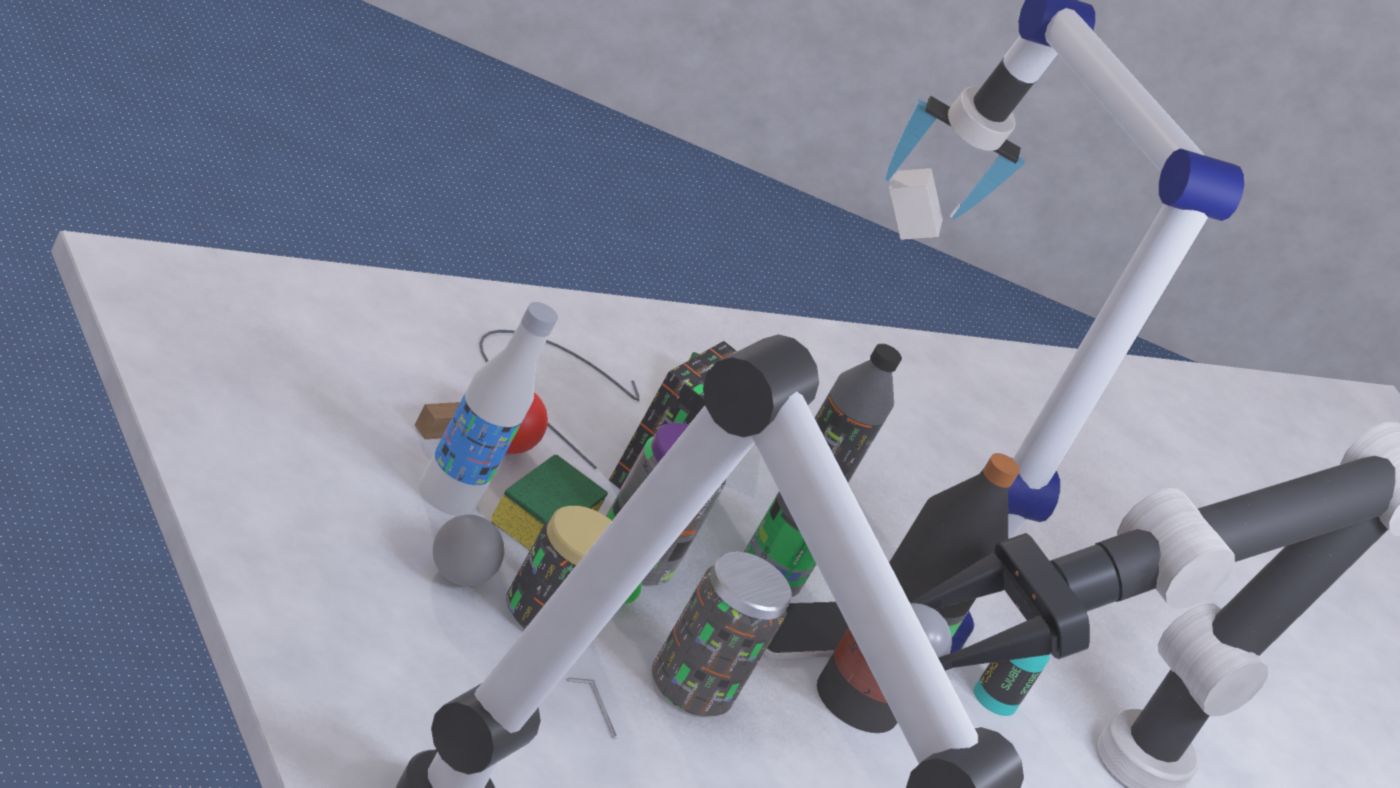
**is the camera less than 700 cm away from the bottle near (487, 418)
Yes or no?**
yes

**is the camera less than 700 cm away from the surface at (795, 489)
Yes or no?**
yes

**is the camera less than 200 cm away from the hex key near (599, 701)
Yes or no?**
no

